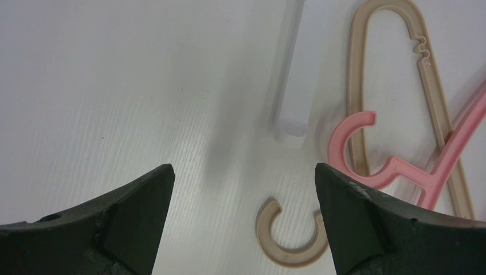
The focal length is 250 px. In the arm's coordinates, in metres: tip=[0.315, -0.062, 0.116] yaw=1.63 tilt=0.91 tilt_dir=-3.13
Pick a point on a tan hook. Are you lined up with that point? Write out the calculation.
Tan hook: pixel (289, 258)
Spot straight below the gripper: (238, 158)
Error right in the image: about 0.051 m
Error up in the image: about -0.104 m
Image right, in the arm's axes = (cos(yaw), sin(yaw)) = (cos(1.63), sin(1.63)) = (-0.059, 0.998)
Image up, in the arm's axes = (-sin(yaw), cos(yaw)) = (-0.998, -0.059)
Move = error right * image right + error up * image up = 0.051 * (-0.059, 0.998) + (-0.104) * (-0.998, -0.059) = (0.101, 0.057) m
New position = tip + move = (0.315, -0.062) + (0.101, 0.057) = (0.416, -0.005) m
Length of the move = sqrt(0.101^2 + 0.057^2) = 0.116 m
Lined up (within 0.02 m)? 0.116 >= 0.02, so no
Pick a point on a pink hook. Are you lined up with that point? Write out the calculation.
Pink hook: pixel (431, 181)
Spot straight below the gripper: (238, 158)
Error right in the image: about 0.193 m
Error up in the image: about -0.025 m
Image right, in the arm's axes = (cos(yaw), sin(yaw)) = (cos(1.63), sin(1.63)) = (-0.059, 0.998)
Image up, in the arm's axes = (-sin(yaw), cos(yaw)) = (-0.998, -0.059)
Move = error right * image right + error up * image up = 0.193 * (-0.059, 0.998) + (-0.025) * (-0.998, -0.059) = (0.014, 0.194) m
New position = tip + move = (0.315, -0.062) + (0.014, 0.194) = (0.329, 0.132) m
Length of the move = sqrt(0.014^2 + 0.194^2) = 0.195 m
Lined up (within 0.02 m)? 0.195 >= 0.02, so no
